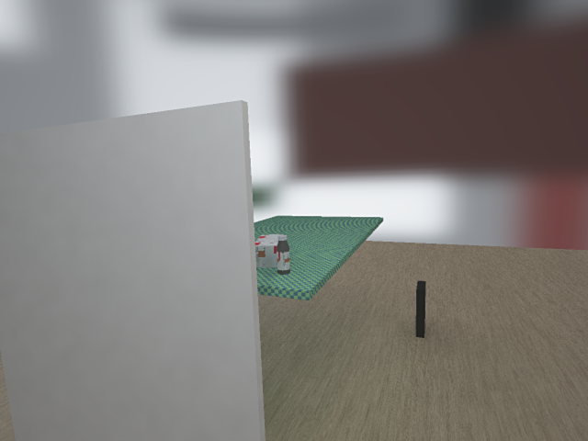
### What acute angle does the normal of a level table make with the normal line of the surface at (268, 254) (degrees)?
approx. 90°

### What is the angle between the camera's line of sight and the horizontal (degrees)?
approx. 8°

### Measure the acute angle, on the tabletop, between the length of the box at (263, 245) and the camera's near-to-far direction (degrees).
approx. 4°

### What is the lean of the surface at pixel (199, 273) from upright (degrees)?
approx. 0°

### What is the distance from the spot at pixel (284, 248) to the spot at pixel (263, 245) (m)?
approx. 0.118 m

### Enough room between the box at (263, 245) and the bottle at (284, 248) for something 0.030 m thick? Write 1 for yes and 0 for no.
1

